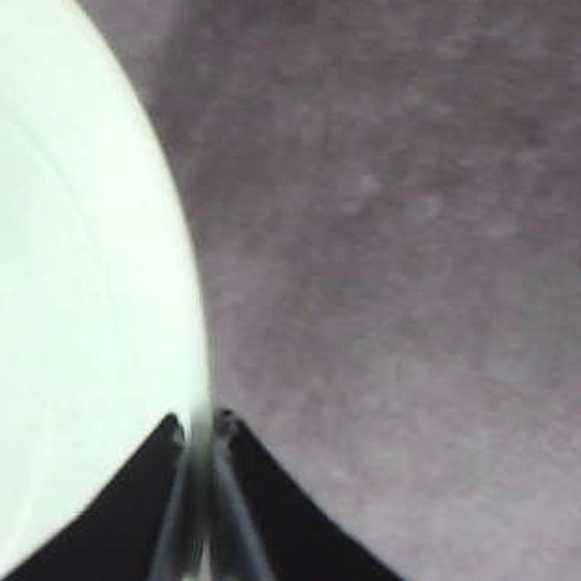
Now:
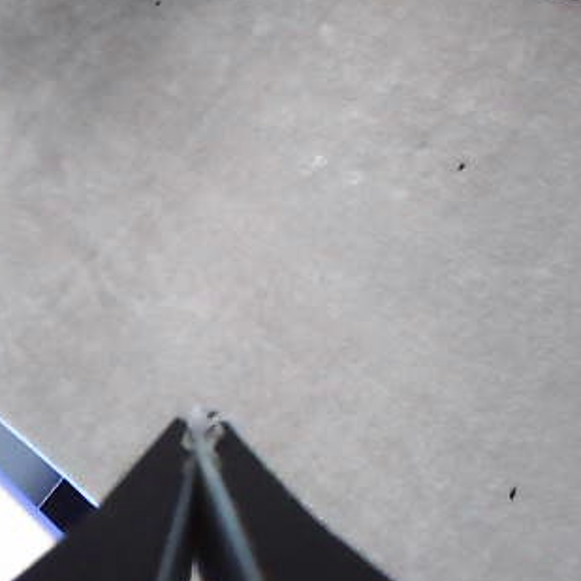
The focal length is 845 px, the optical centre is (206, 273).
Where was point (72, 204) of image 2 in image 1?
hidden
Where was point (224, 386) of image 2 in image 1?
hidden
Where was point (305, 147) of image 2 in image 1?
[349, 166]
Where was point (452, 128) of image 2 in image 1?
[578, 109]
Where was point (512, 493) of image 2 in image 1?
out of view
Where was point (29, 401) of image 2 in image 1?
hidden
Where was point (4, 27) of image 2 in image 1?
out of view
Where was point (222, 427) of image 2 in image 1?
on the gripper
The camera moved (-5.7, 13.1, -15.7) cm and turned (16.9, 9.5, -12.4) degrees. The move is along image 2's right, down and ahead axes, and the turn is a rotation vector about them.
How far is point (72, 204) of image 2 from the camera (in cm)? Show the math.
In image 1: hidden, so can't triangulate
Depth ≈ 50.4 cm
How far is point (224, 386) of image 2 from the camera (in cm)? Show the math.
In image 1: hidden, so can't triangulate
Depth ≈ 44.5 cm
